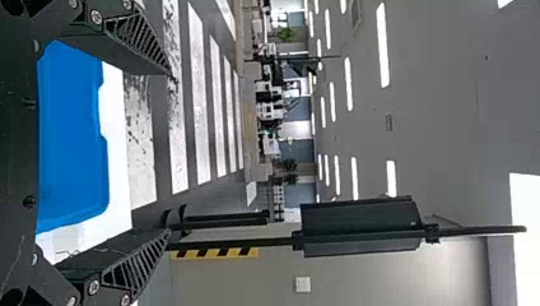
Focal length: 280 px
Operator: From where this photo was taken, how far away is the spot at column 192, row 218?
[1] 5.6m
[2] 2.6m
Robot: [2]
Operator: Of the spot at column 353, row 87 and the spot at column 289, row 200, which one is farther from the camera?
[1] the spot at column 289, row 200
[2] the spot at column 353, row 87
Robot: [1]
Operator: Is the spot at column 143, row 112 in front of the spot at column 348, row 156, as seen from the camera?
[1] Yes
[2] No
Robot: [1]
